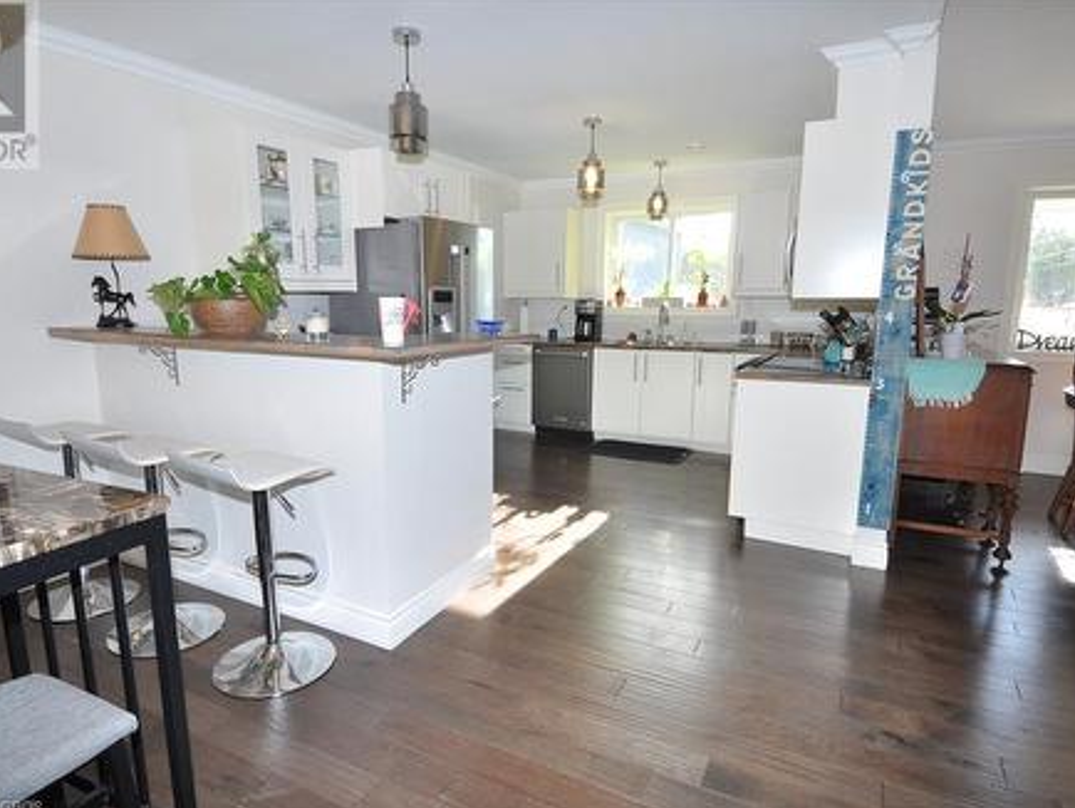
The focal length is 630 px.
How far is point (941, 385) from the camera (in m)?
2.969
